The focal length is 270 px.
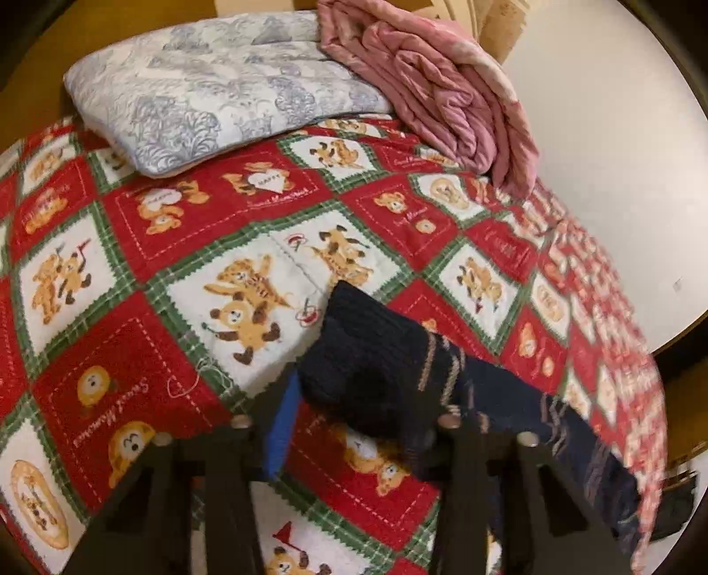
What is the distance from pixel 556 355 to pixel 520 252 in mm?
134

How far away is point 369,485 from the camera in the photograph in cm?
10.3

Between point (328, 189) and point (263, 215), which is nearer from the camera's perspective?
point (263, 215)

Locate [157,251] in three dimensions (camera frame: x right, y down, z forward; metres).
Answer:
(-0.105, -0.028, 0.122)

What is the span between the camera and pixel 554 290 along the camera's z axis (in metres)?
0.278

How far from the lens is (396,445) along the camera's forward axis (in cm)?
11.8

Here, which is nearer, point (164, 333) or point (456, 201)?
point (164, 333)

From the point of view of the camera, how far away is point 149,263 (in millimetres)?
117

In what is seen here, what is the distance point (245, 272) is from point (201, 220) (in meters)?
0.049

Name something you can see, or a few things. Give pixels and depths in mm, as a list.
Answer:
- grey-patterned pillow [212, 89]: 149 mm

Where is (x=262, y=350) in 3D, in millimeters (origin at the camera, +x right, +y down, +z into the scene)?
(-39, 23, 120)

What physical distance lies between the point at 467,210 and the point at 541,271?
13.5cm

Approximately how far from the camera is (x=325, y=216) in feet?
0.611

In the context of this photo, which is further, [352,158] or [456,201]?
[456,201]

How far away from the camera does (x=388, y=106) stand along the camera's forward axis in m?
0.352

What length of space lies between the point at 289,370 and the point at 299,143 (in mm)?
214

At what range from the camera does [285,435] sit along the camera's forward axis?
0.082 metres

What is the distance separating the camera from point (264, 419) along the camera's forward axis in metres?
0.079
